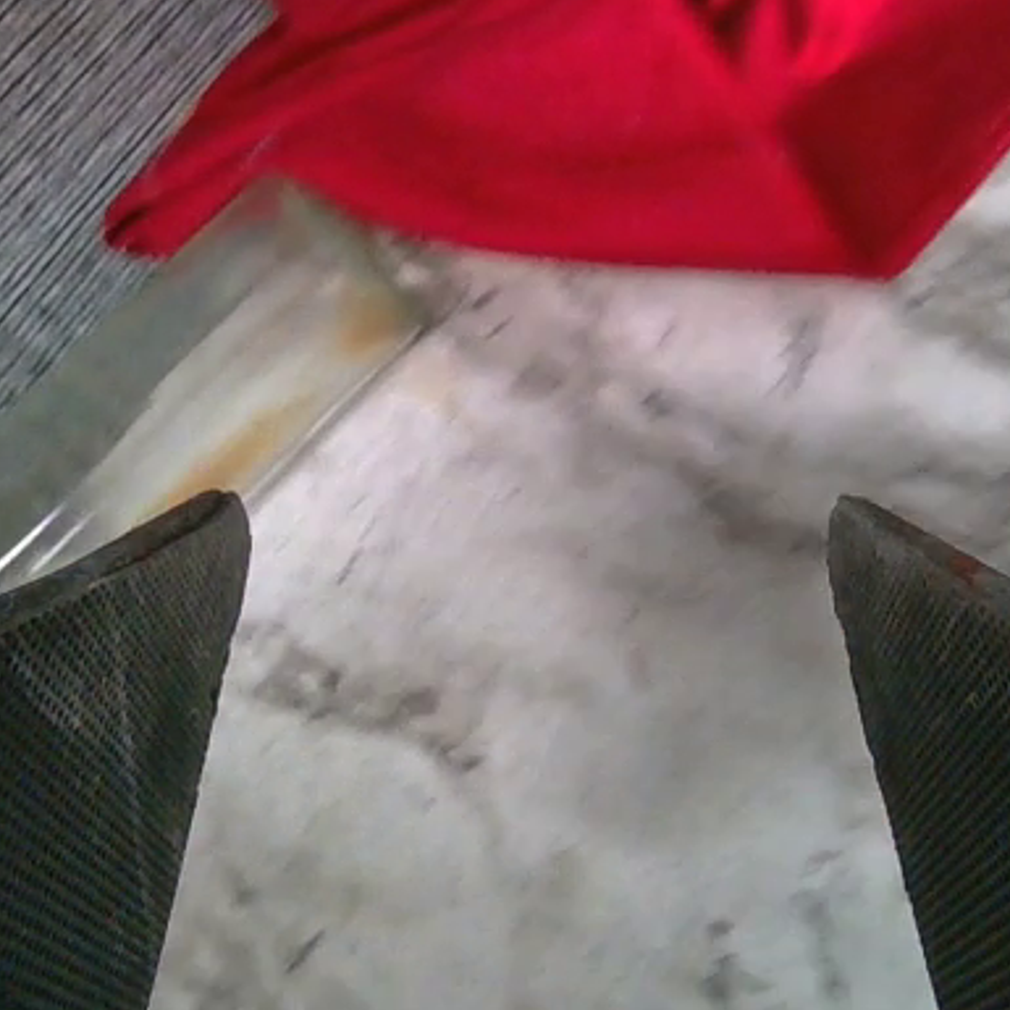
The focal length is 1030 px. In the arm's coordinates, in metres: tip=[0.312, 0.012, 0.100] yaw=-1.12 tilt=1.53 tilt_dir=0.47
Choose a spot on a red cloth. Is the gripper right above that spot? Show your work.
Red cloth: pixel (554, 40)
Going straight down, the gripper lands at: (666, 732)
Offset right in the picture ≈ -0.005 m
Offset up in the picture ≈ 0.177 m
Picture right, in the arm's axes = (cos(yaw), sin(yaw)) = (cos(-1.12), sin(-1.12)) = (0.436, -0.900)
Picture up, in the arm's axes = (-sin(yaw), cos(yaw)) = (0.900, 0.436)
Move = offset right * picture right + offset up * picture up = -0.005 * (0.436, -0.900) + 0.177 * (0.900, 0.436) = (0.157, 0.082) m
Target = tip + move = (0.312, 0.012) + (0.157, 0.082) = (0.469, 0.094) m
Distance to move = sqrt(0.157^2 + 0.082^2) = 0.177 m
Lined up (within 0.02 m)? 0.177 >= 0.02, so no
